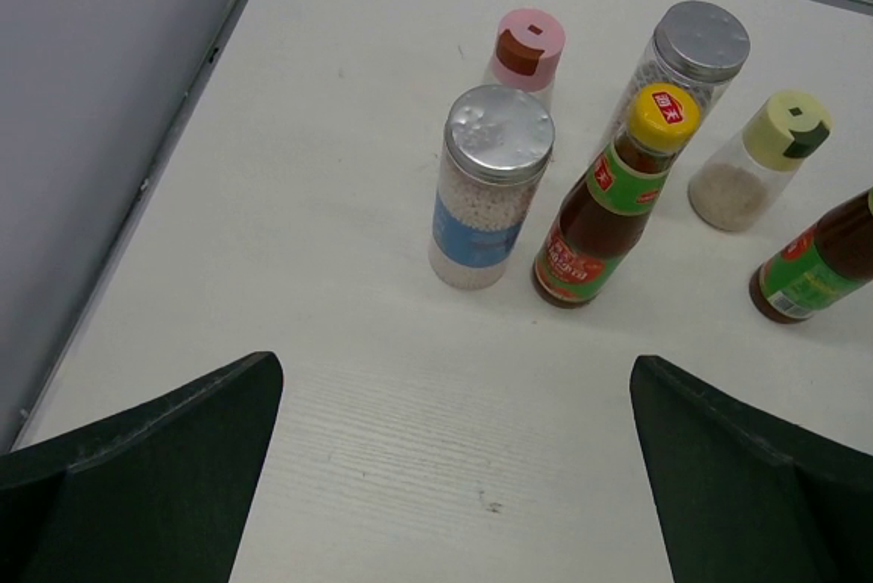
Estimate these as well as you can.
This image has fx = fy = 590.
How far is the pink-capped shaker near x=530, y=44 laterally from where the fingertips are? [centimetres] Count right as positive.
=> +3.9
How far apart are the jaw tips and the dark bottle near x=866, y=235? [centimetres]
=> 31.7
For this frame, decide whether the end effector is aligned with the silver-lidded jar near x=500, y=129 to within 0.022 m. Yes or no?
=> no
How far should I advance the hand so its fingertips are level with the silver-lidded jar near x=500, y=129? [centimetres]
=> 17.6
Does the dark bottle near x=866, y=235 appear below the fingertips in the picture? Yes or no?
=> no
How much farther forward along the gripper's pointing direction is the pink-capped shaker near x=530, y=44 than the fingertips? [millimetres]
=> 291
